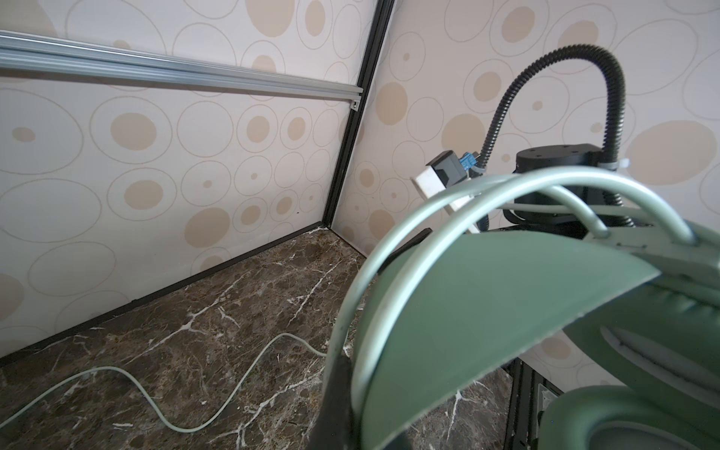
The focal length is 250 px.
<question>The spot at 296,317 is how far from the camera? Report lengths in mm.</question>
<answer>~596 mm</answer>
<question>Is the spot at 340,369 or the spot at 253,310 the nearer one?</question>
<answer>the spot at 340,369</answer>
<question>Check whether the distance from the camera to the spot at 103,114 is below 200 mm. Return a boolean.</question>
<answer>false</answer>
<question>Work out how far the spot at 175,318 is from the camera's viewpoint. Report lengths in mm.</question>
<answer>~512 mm</answer>
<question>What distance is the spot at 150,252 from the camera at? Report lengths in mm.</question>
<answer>~521 mm</answer>
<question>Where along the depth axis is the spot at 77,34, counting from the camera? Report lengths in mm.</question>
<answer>~306 mm</answer>
